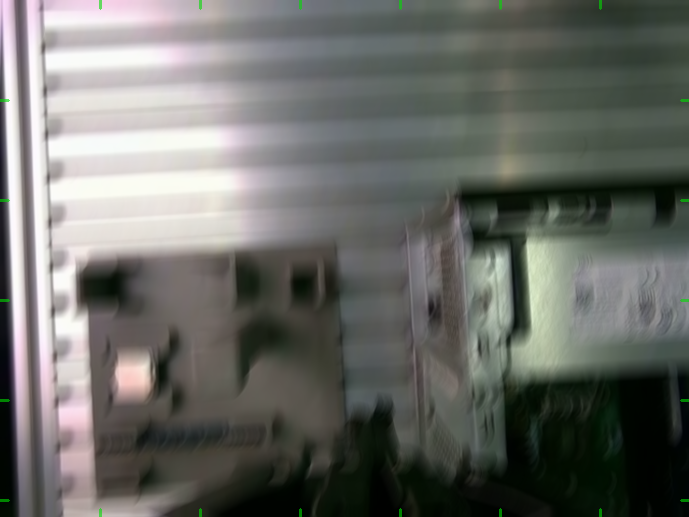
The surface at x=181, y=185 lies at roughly 385 mm from the camera.
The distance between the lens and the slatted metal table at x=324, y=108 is 389 mm.
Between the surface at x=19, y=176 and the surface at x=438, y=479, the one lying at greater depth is the surface at x=19, y=176.
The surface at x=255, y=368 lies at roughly 374 mm from the camera.
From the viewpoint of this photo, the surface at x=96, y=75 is 387 mm away.
